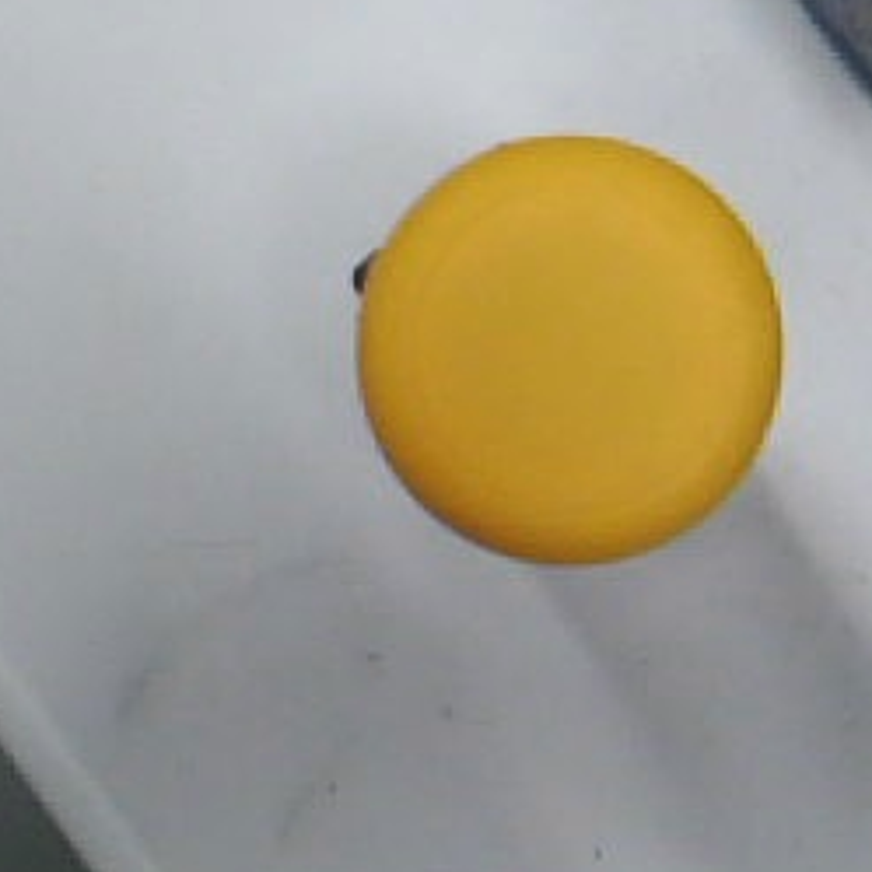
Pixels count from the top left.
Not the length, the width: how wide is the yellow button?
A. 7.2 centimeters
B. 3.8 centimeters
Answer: B
